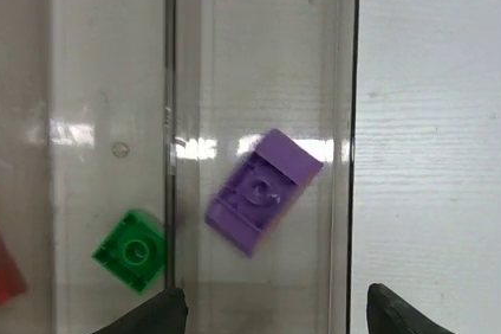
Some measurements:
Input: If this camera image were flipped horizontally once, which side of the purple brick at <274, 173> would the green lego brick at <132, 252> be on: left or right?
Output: Right
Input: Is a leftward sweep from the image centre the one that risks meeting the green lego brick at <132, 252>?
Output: Yes
